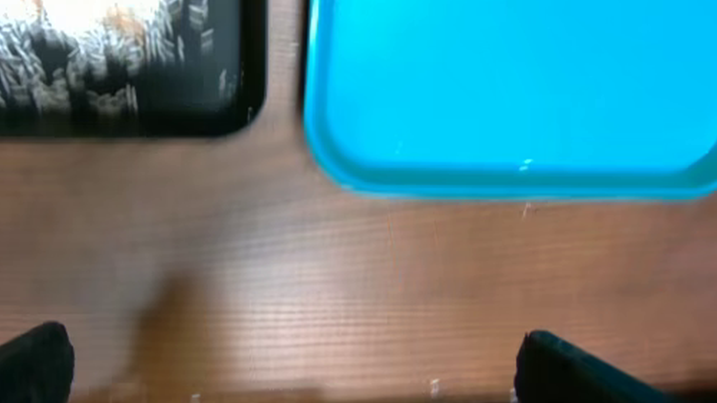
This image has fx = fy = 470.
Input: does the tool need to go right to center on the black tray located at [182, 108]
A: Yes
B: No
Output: B
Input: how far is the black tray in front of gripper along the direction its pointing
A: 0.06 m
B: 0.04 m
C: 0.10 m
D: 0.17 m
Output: D
